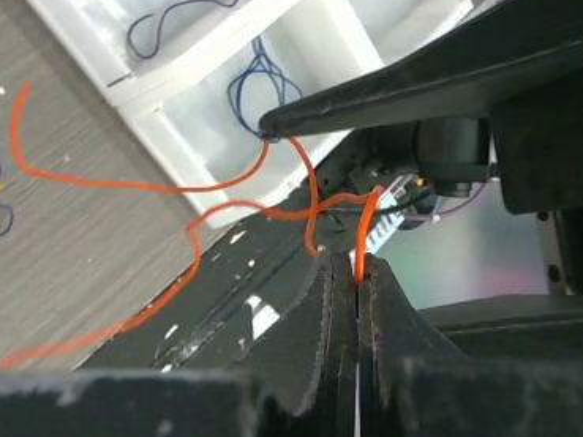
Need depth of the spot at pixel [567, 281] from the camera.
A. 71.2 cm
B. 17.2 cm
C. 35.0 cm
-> B.
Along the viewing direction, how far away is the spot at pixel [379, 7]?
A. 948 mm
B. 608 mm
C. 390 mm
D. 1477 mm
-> B.
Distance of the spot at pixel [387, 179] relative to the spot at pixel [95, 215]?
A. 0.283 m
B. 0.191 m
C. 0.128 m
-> A.
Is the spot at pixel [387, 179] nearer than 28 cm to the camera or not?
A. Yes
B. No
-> B.
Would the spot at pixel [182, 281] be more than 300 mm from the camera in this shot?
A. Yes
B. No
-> A.
